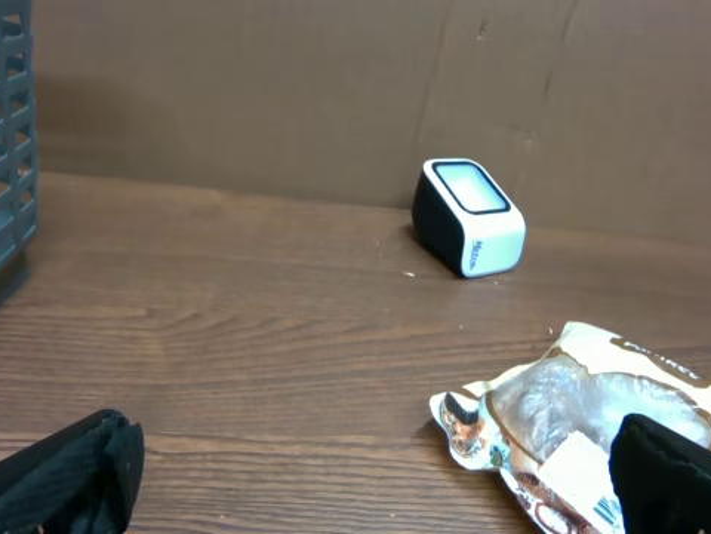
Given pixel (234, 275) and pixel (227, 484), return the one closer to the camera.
pixel (227, 484)
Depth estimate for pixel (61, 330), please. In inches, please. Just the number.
13.7
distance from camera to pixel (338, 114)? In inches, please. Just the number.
22.8
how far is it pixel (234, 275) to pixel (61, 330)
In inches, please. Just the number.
5.7
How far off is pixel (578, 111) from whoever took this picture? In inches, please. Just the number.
23.5
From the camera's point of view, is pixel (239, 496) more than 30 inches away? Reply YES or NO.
NO
